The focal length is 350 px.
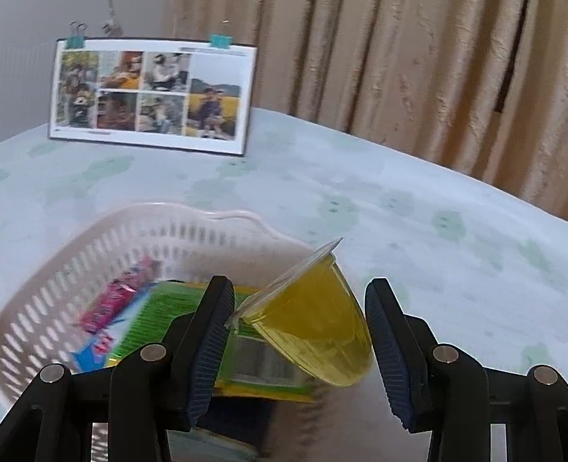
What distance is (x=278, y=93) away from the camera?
0.929 metres

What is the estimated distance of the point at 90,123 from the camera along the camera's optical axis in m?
0.404

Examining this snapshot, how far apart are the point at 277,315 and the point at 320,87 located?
867 mm

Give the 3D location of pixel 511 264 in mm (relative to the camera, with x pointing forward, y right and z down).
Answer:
(330, 249, 43)

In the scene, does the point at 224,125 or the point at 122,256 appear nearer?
the point at 122,256

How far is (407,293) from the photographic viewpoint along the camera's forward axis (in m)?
0.284

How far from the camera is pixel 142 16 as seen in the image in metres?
0.904

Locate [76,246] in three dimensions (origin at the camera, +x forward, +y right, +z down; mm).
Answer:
(176, -118, 12)

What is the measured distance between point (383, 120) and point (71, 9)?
0.927 m

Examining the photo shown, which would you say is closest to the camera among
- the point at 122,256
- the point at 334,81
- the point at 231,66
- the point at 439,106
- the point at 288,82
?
the point at 122,256

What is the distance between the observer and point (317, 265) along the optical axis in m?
0.105

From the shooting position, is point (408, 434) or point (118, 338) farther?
point (408, 434)

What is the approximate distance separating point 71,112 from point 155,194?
0.670ft

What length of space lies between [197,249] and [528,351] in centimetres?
28.0

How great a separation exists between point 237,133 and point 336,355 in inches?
14.38

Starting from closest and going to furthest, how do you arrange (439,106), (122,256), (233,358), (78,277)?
(233,358), (78,277), (122,256), (439,106)

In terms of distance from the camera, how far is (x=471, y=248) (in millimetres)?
345

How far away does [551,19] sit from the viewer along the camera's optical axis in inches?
20.00

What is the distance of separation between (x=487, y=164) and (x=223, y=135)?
71.0 cm

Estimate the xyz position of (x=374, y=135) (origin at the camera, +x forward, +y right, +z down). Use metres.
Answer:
(0.877, 0.239, -0.248)

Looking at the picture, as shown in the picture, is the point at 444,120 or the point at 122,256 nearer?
the point at 122,256

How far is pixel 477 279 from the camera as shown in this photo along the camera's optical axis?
0.305m

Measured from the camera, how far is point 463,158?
2.512ft
